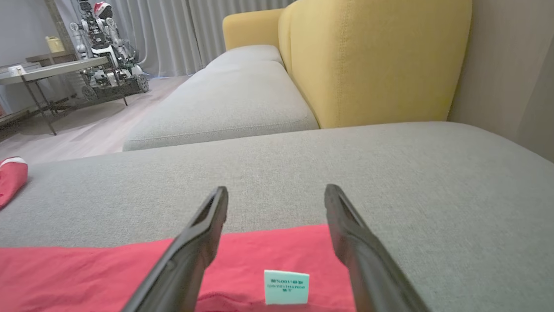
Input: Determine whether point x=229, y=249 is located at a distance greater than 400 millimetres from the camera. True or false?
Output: false
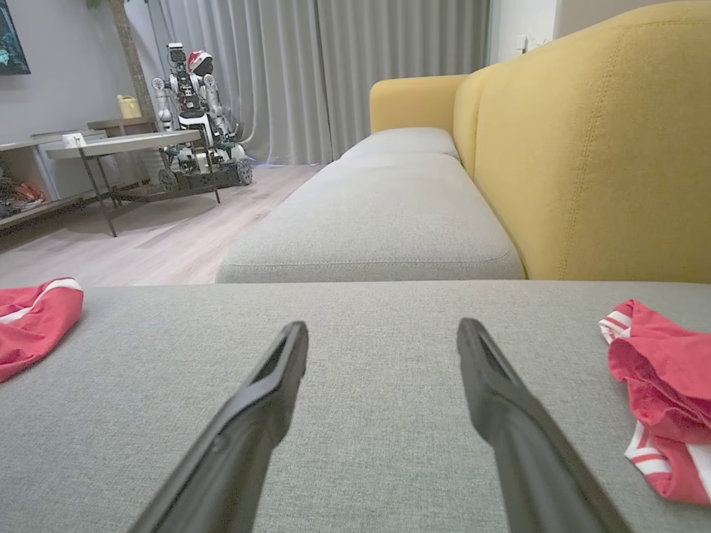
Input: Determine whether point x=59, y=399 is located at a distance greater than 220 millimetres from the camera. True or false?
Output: true
